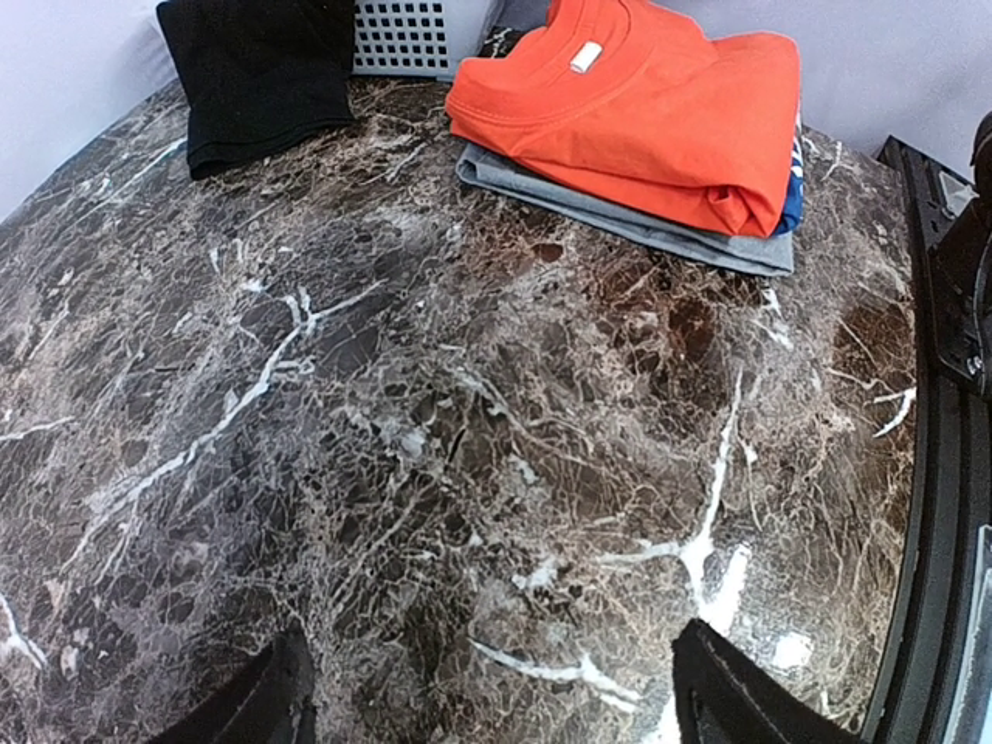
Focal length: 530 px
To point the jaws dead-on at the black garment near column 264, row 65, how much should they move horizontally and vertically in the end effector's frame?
Left 18.0 centimeters, up 17.0 centimeters
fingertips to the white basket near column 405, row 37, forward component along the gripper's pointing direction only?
Around 36.3 centimeters
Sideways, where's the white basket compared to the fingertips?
Left 6.4 centimeters
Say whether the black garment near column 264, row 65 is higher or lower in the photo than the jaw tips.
Higher
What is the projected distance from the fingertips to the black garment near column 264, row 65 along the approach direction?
Around 35.9 centimeters
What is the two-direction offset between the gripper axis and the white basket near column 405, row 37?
Left 6.4 centimeters, up 18.1 centimeters
